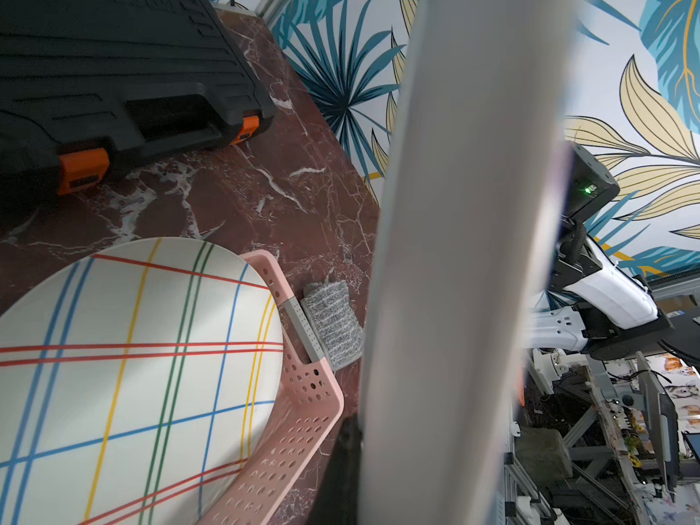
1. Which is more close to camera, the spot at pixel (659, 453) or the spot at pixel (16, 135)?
The spot at pixel (16, 135).
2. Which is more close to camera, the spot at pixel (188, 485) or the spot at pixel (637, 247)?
The spot at pixel (188, 485).
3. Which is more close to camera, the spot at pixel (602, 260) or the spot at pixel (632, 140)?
The spot at pixel (602, 260).
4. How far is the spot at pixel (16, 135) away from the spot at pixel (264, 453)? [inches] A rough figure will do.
About 14 inches.
